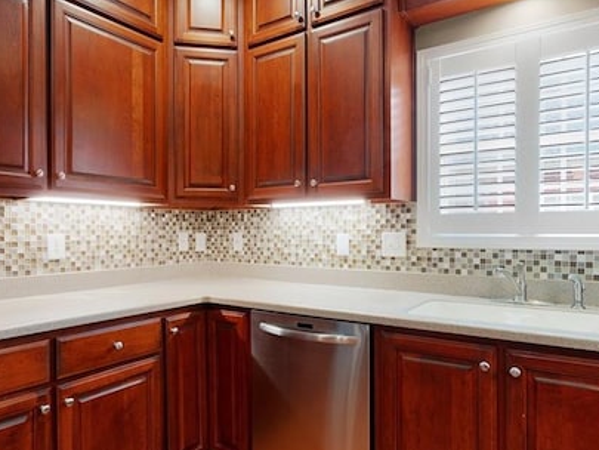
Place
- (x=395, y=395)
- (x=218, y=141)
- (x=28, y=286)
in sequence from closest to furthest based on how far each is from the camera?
(x=395, y=395), (x=28, y=286), (x=218, y=141)

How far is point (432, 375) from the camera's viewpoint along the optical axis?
1.63m

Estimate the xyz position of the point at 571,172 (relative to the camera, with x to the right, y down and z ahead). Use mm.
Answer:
(1108, -215, 1876)

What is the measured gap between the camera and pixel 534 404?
4.78ft

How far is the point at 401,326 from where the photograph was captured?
166cm

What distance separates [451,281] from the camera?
214 centimetres

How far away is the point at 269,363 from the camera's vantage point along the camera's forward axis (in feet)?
6.56

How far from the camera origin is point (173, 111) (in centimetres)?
235

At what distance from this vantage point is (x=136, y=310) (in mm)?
1846

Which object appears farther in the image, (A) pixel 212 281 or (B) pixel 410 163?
(A) pixel 212 281

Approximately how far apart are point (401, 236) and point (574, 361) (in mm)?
1022

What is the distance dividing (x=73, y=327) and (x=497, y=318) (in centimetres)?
165

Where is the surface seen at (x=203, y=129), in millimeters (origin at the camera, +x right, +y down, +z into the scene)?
(-513, -509, 2405)

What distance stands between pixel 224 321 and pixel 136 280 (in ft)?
2.38

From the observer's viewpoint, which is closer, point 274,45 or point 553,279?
point 553,279

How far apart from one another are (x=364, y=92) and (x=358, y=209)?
637mm

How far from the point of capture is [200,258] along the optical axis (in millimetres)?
2961

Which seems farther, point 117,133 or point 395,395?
point 117,133

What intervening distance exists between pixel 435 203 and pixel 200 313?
4.07 ft

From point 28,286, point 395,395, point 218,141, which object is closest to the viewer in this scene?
point 395,395

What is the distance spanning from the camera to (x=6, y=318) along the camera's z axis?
1.58 meters

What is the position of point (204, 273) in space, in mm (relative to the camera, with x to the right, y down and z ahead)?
(-617, 311, 2951)

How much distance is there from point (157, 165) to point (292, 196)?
0.70m
